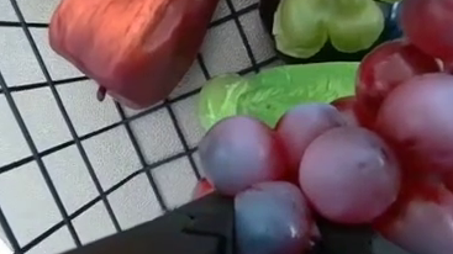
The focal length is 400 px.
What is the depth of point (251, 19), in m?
0.205
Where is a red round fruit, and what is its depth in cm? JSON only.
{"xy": [349, 170], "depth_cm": 6.9}
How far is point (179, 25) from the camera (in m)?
0.147
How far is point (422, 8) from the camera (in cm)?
7.2
